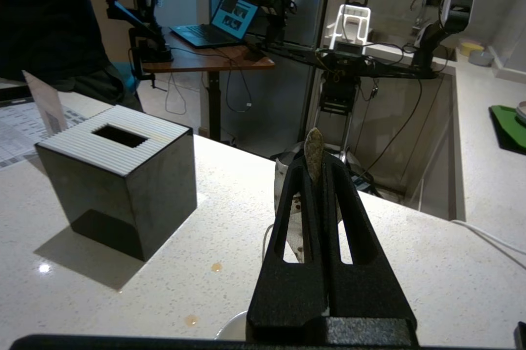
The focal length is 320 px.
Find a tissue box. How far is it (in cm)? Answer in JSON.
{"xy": [117, 161], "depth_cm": 37.0}
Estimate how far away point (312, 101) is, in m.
1.65
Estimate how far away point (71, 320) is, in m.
0.37
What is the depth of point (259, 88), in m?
1.70
